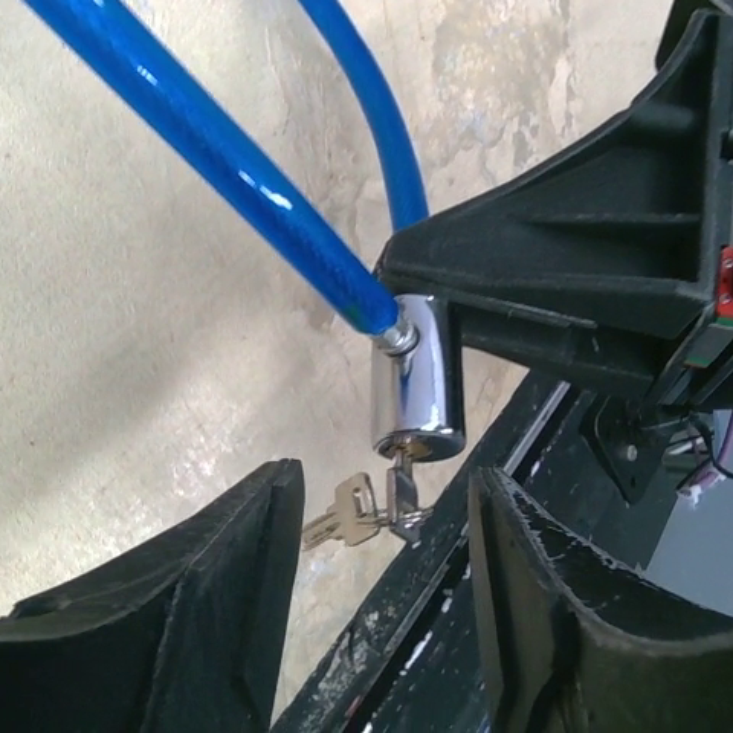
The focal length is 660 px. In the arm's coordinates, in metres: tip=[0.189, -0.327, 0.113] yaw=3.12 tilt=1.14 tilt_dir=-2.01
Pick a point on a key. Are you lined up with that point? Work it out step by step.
Key: at (353, 519)
Spot straight below the gripper: (194, 474)
Offset right in the image ~ 0.012 m
Offset up in the image ~ -0.011 m
Image right, in the arm's axes = (cos(yaw), sin(yaw)) = (cos(3.12), sin(3.12)) = (-1.000, 0.022)
Image up, in the arm's axes = (-sin(yaw), cos(yaw)) = (-0.022, -1.000)
Move = offset right * image right + offset up * image up = 0.012 * (-1.000, 0.022) + (-0.011) * (-0.022, -1.000) = (-0.012, 0.011) m
New position = tip + move = (0.189, -0.327) + (-0.012, 0.011) = (0.177, -0.316) m
Distance to move = sqrt((-0.012)**2 + 0.011**2) = 0.016 m
Lined up (within 0.02 m)? 0.016 < 0.02, so yes
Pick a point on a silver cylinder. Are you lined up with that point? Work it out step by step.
Silver cylinder: at (416, 374)
Spot straight below the gripper: (194, 474)
Offset right in the image ~ 0.014 m
Offset up in the image ~ 0.026 m
Image right, in the arm's axes = (cos(yaw), sin(yaw)) = (cos(3.12), sin(3.12)) = (-1.000, 0.022)
Image up, in the arm's axes = (-sin(yaw), cos(yaw)) = (-0.022, -1.000)
Move = offset right * image right + offset up * image up = 0.014 * (-1.000, 0.022) + 0.026 * (-0.022, -1.000) = (-0.015, -0.026) m
New position = tip + move = (0.189, -0.327) + (-0.015, -0.026) = (0.174, -0.353) m
Distance to move = sqrt((-0.015)**2 + (-0.026)**2) = 0.030 m
Lined up (within 0.02 m)? 0.030 >= 0.02, so no
